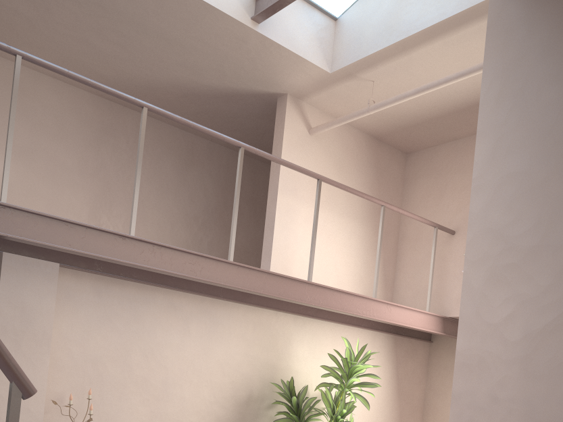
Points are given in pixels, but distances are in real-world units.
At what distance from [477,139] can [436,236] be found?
5507mm

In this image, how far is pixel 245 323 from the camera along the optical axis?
5863mm

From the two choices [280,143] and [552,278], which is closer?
[552,278]

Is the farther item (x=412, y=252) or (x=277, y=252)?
(x=412, y=252)

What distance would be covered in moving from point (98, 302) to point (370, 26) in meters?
3.40

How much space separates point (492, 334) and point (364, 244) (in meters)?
6.00

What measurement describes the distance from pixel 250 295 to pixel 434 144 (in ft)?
10.0

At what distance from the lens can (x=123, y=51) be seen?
6.38 m

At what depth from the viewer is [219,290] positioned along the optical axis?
5722 mm

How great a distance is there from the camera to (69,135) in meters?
7.04

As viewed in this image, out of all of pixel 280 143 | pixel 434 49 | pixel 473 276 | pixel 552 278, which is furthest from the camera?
pixel 280 143

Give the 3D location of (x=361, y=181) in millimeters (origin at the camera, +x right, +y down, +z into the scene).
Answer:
(920, -319, 7350)

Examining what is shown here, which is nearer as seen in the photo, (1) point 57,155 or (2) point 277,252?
(2) point 277,252

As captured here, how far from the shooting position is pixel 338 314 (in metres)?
6.66

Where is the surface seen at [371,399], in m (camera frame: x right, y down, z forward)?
(1.05, 2.13, 6.83)

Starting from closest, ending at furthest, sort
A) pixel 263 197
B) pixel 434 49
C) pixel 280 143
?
pixel 434 49, pixel 280 143, pixel 263 197

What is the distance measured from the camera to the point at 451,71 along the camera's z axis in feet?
19.9

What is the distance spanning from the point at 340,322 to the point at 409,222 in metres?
1.67

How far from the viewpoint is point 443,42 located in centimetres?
565

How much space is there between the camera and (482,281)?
4.34 ft

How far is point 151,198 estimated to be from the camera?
7.53 metres

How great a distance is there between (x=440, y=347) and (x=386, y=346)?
2.79 ft

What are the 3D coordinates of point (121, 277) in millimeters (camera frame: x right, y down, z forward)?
(-1318, 534, 5098)
